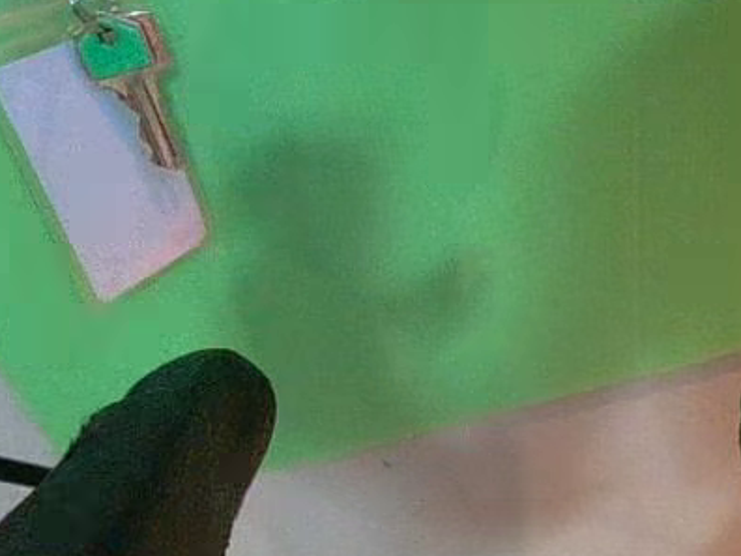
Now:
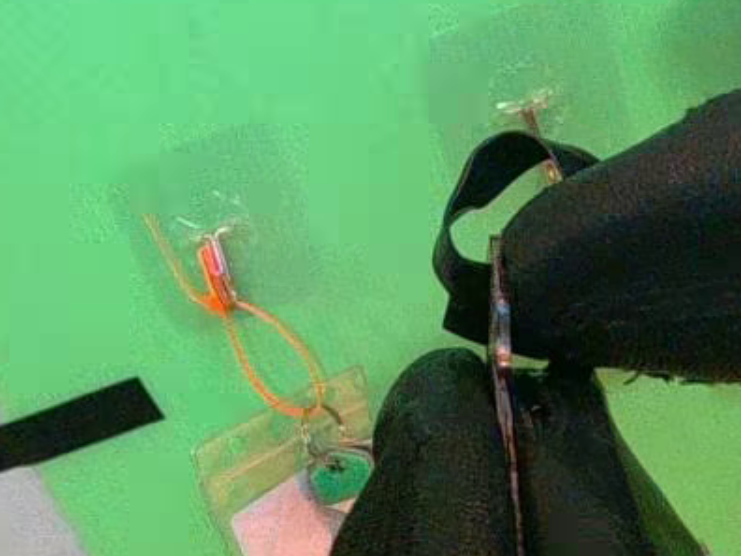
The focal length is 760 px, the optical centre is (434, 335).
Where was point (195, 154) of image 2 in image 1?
out of view
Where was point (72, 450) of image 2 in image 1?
out of view
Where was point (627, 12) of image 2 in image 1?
out of view
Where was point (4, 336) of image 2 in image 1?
out of view
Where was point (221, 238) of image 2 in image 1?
out of view
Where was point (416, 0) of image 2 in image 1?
out of view
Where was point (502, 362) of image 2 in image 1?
moved
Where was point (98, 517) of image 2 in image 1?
out of view
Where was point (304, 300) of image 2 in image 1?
out of view
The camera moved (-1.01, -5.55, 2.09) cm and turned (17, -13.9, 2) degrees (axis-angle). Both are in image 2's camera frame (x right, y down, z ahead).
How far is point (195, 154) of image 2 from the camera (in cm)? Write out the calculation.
In image 1: out of view, so can't triangulate
Depth ≈ 22.1 cm
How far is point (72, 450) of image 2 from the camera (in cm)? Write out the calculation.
In image 1: out of view, so can't triangulate
Depth ≈ 25.6 cm
